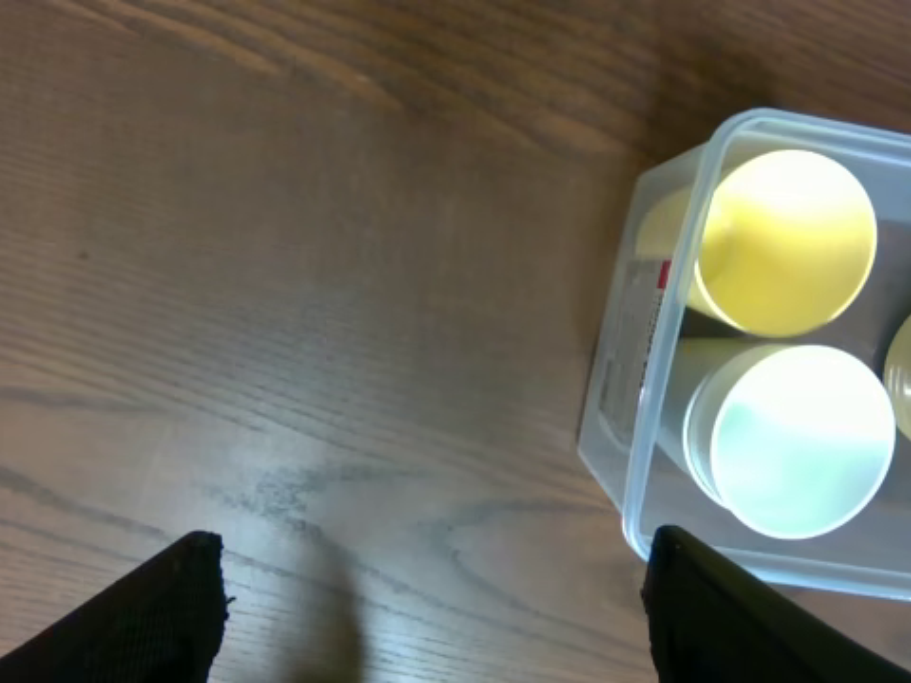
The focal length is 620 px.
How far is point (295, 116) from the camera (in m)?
0.308
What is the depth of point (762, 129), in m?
0.232
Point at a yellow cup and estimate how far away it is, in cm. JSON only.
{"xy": [782, 268], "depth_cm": 28.6}
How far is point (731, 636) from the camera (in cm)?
7.0
